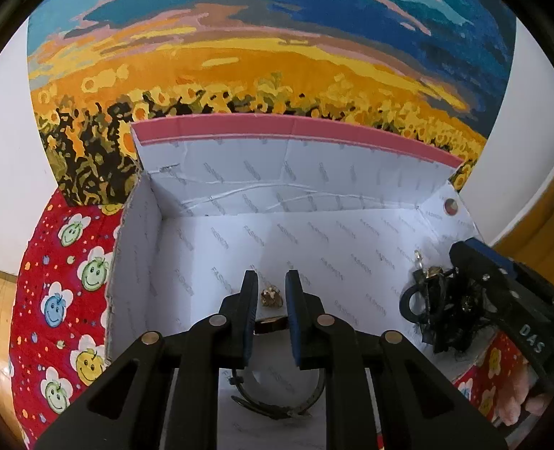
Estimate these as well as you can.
<question>What's the depth of the dark-strapped watch at <278, 404> in this frame in cm?</question>
<answer>10.0 cm</answer>
<question>Report the point-to-point distance between the small gold ornament at <271, 297> and the white open box at <192, 250>. Use cm.</question>
<answer>6.8 cm</answer>
<question>From where the camera stands, is the surface at <168, 134> or the white open box at <192, 250> closer?</question>
<answer>the surface at <168, 134></answer>
<question>In this photo, does the sunflower-field painting at <242, 81> lie less than 5 cm from the point the shot was taken from?</question>
<answer>no</answer>
<question>How far into the scene is the small gold ornament at <271, 297>, counting from the camera in cm?</question>
<answer>13.8 cm</answer>
<question>How far from the camera would you say the surface at <231, 230> is in cm?</question>
<answer>17.1 cm</answer>
<question>If you stretched a string from the dark-strapped watch at <278, 404> straight to the surface at <108, 291>, how long would it be in cm?</question>
<answer>11.2 cm</answer>
<question>The surface at <280, 237> is how far from the camera in cm?</question>
<answer>17.5 cm</answer>
